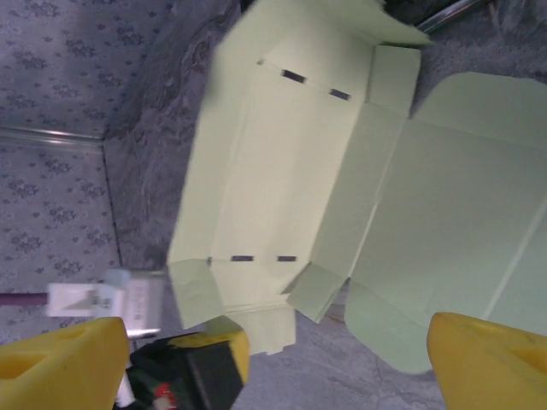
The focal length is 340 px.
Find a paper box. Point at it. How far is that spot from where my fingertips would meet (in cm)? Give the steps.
Where the fingertips would meet: at (278, 331), depth: about 9.3 cm
Paper box: at (316, 188), depth: about 29.0 cm
Ahead = object depth - fingertip depth = 29.0 - 9.3 = 19.7 cm
Right of the fingertips: about 3.5 cm
Down from the fingertips: about -5.0 cm
Straight-line distance = sqrt(ahead^2 + right^2 + down^2) = sqrt(19.7^2 + 3.5^2 + (-5.0)^2) = 20.6 cm
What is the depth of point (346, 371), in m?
0.30
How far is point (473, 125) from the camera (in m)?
0.22
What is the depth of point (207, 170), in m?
0.22
